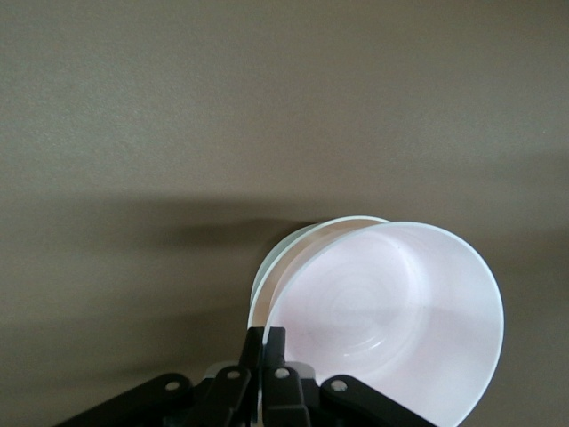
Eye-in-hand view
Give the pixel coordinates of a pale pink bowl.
[392, 328]
